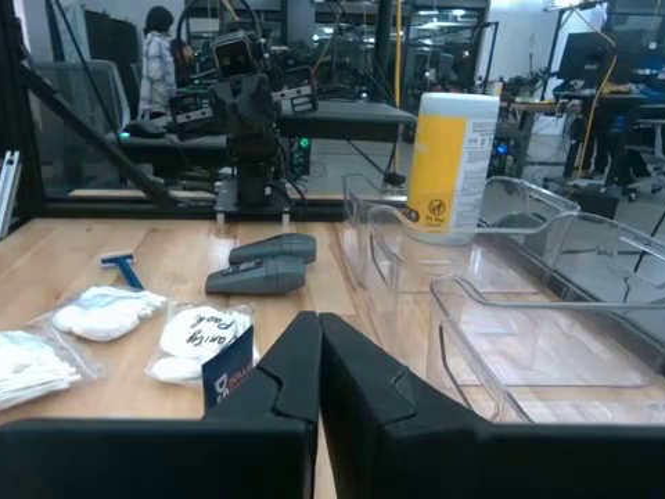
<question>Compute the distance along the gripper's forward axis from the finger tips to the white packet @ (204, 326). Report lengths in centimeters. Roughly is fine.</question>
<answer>25 cm</answer>
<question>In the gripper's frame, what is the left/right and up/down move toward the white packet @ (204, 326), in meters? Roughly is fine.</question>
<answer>0.08 m left and 0.14 m down</answer>
